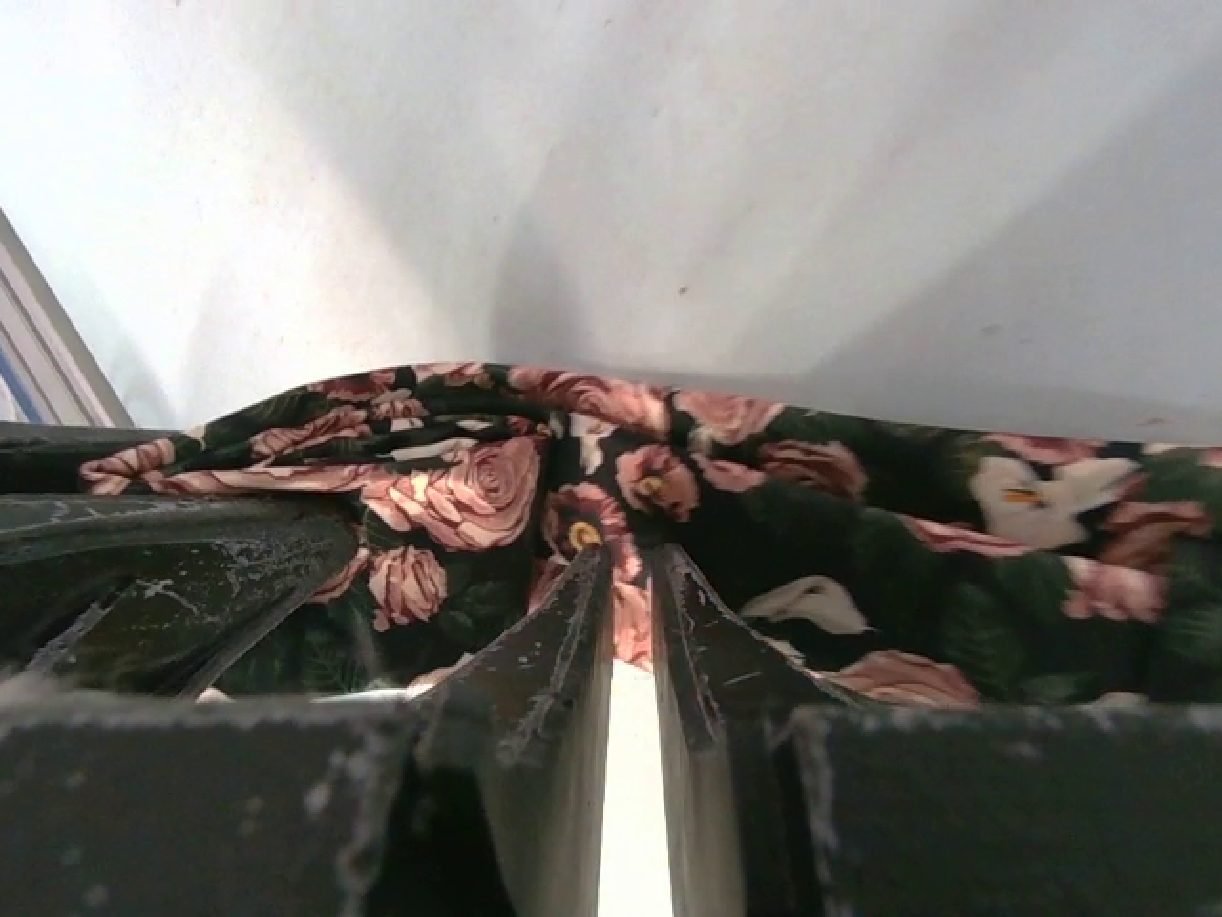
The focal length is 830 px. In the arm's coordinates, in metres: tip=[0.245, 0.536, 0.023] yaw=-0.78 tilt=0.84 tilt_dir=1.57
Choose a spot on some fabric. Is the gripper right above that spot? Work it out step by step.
Fabric: pixel (967, 568)
Spot straight below the gripper: (629, 558)
Error right in the image ≈ 0.059 m
Error up in the image ≈ 0.016 m
Image right, in the arm's axes = (cos(yaw), sin(yaw)) = (cos(-0.78), sin(-0.78)) = (0.711, -0.703)
Image up, in the arm's axes = (-sin(yaw), cos(yaw)) = (0.703, 0.711)
Move = error right × image right + error up × image up = 0.059 × (0.711, -0.703) + 0.016 × (0.703, 0.711) = (0.053, -0.030) m
New position = tip + move = (0.245, 0.536) + (0.053, -0.030) = (0.298, 0.506) m
Distance to move = √(0.053² + (-0.030)²) = 0.061 m
Lined up (within 0.02 m)? 0.061 ≥ 0.02, so no
